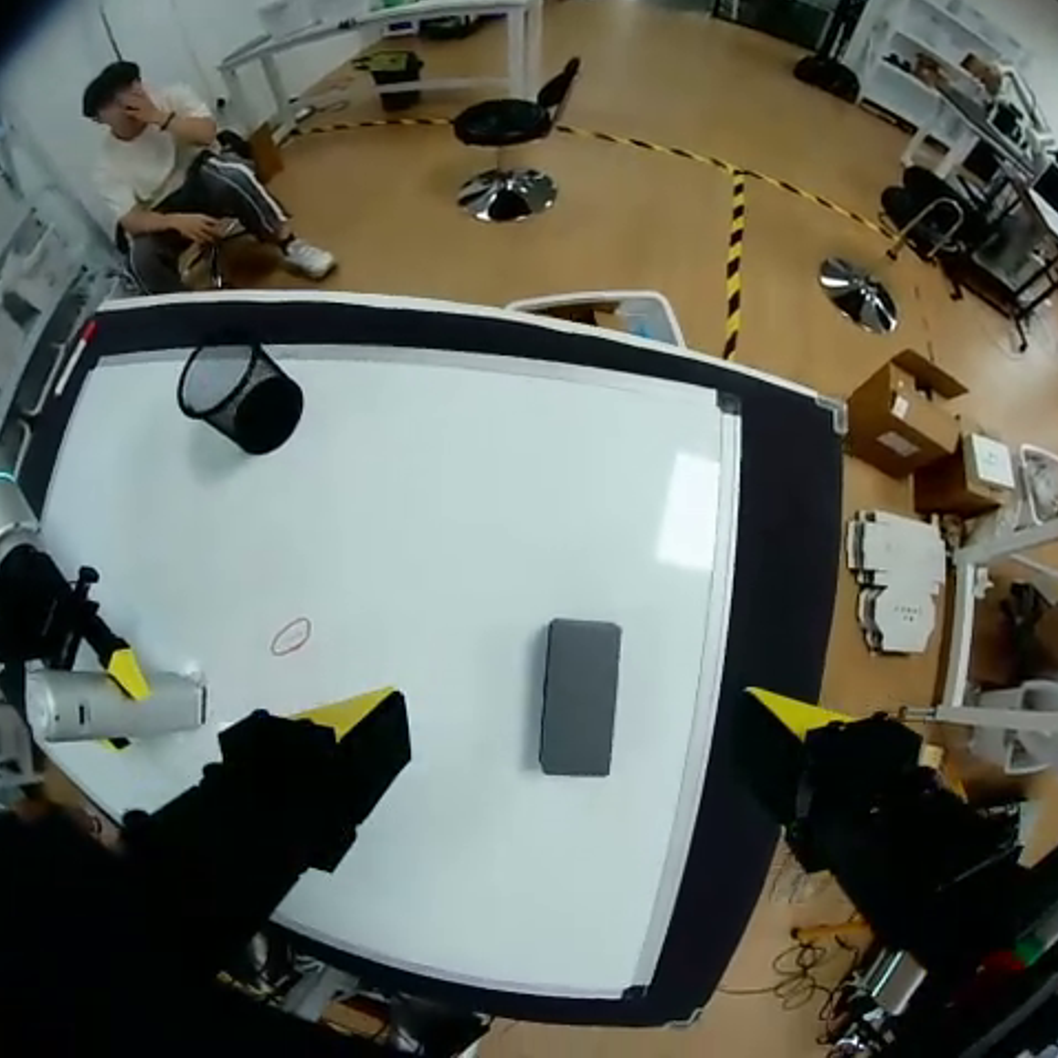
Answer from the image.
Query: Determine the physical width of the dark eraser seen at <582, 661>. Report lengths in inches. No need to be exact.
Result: 2 in or so.
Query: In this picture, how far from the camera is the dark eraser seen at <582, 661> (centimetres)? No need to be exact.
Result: Roughly 31 cm from the viewpoint.
